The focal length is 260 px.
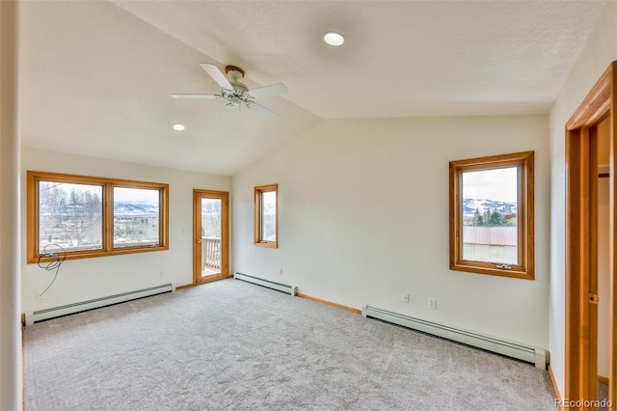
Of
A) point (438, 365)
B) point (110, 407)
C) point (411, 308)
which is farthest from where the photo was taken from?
point (411, 308)

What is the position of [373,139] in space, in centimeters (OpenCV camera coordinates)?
(95, -97, 378)

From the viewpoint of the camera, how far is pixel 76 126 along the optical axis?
3338mm

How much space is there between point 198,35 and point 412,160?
9.05ft

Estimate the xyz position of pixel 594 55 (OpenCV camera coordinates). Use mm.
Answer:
(1545, -810, 1396)

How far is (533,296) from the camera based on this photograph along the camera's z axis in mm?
2648

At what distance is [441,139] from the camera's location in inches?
126

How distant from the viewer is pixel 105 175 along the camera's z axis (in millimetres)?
4312

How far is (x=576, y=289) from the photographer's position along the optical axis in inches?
73.5

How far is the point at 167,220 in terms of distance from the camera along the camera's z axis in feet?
16.6

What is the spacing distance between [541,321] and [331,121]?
362cm

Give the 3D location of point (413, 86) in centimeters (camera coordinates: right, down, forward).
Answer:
(95, -109, 235)

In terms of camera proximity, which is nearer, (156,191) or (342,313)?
(342,313)

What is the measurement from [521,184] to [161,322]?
4.78 meters

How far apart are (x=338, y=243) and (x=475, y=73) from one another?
2863 millimetres

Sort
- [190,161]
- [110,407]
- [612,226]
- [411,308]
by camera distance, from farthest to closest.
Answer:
[190,161] → [411,308] → [110,407] → [612,226]

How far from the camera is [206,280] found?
225 inches

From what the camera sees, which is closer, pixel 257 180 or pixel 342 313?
pixel 342 313

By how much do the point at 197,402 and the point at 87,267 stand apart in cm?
334

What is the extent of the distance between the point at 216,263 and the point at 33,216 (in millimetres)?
3236

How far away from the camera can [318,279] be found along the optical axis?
4461mm

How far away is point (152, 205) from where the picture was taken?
5035mm

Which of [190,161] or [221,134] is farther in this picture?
[190,161]
